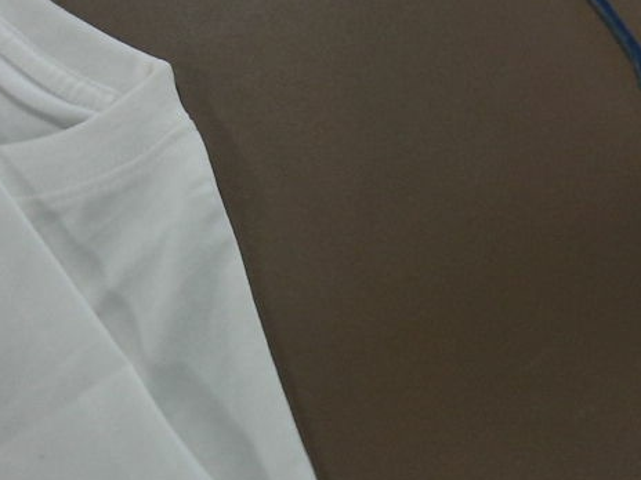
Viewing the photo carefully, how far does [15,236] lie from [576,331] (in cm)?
19.6

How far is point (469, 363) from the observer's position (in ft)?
0.722

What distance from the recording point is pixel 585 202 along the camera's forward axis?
0.227m

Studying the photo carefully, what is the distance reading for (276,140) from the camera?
0.229m

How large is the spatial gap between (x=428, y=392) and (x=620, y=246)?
0.086 metres

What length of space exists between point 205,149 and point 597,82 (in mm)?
145

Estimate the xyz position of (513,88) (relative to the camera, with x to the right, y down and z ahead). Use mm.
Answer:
(71, -56, 232)

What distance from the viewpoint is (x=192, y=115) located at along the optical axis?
230 millimetres

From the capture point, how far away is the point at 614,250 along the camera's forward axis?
22.5 cm

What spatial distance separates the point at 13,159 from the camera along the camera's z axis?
0.738 ft

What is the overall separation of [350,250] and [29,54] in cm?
13.5

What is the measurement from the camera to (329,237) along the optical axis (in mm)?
225

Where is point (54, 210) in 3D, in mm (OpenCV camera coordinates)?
(-92, -10, 223)

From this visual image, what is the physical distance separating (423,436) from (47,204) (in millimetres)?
151

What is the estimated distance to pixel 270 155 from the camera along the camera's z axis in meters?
0.228

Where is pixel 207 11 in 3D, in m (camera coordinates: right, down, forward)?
(-0.042, -0.085, 0.235)

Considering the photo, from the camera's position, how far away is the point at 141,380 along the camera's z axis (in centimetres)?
21.5

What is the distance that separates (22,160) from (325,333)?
0.399 feet
